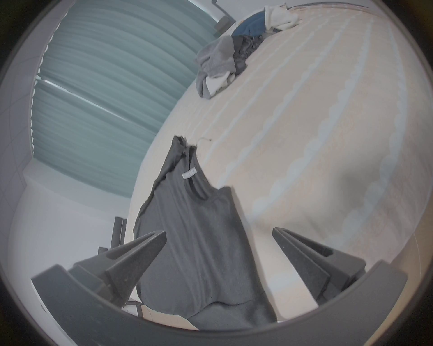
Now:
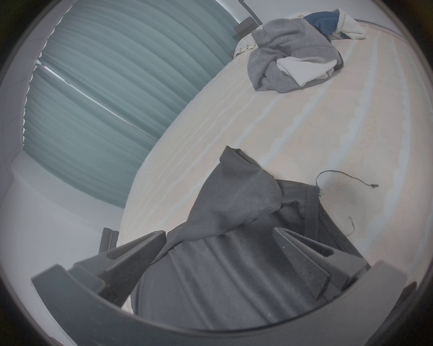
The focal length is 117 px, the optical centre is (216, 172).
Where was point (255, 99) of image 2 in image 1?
[198, 105]
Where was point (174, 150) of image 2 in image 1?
[163, 140]
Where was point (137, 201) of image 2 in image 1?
[141, 181]
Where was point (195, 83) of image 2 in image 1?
[183, 82]
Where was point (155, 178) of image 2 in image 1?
[152, 161]
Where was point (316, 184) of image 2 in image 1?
[196, 144]
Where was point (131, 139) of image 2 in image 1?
[133, 136]
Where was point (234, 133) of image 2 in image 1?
[185, 127]
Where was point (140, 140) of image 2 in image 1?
[141, 135]
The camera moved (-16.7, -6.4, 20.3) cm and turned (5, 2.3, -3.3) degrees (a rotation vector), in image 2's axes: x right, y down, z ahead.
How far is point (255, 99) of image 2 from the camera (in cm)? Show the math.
Match in image 1: (198, 105)
Lens distortion: too large to triangulate
Depth ≈ 24.4 cm
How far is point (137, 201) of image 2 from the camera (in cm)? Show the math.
Match in image 1: (141, 181)
Lens distortion: too large to triangulate
Depth ≈ 57.2 cm
